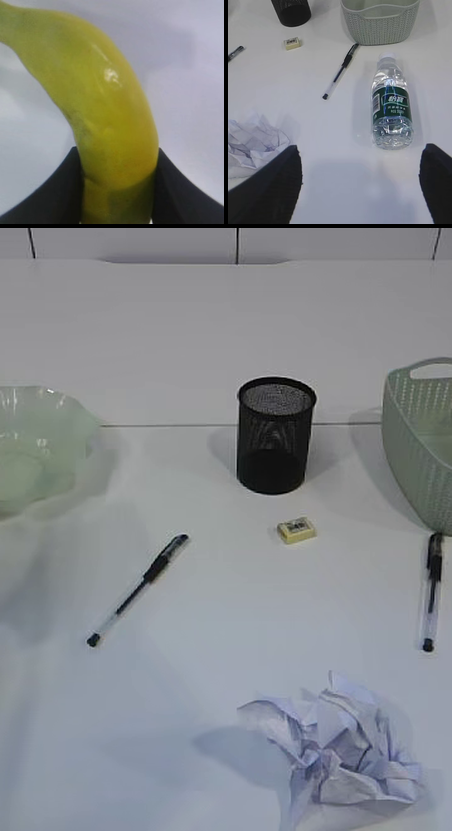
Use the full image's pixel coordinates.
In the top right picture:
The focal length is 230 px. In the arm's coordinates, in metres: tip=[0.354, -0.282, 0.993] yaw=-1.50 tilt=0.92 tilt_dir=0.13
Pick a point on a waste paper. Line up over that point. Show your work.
Waste paper: pixel (246, 144)
Where the gripper would land: (371, 198)
Offset right in the image ≈ -0.172 m
Offset up in the image ≈ 0.070 m
Image right, in the arm's axes = (cos(yaw), sin(yaw)) = (cos(-1.50), sin(-1.50)) = (0.071, -0.997)
Image up, in the arm's axes = (-sin(yaw), cos(yaw)) = (0.997, 0.071)
Move = offset right * image right + offset up * image up = -0.172 * (0.071, -0.997) + 0.070 * (0.997, 0.071) = (0.058, 0.176) m
Goal = tip + move = (0.354, -0.282) + (0.058, 0.176) = (0.412, -0.106) m
Distance to move = sqrt(0.058^2 + 0.176^2) = 0.185 m
Lined up before the move (within 0.02 m)? 0.185 >= 0.02, so no
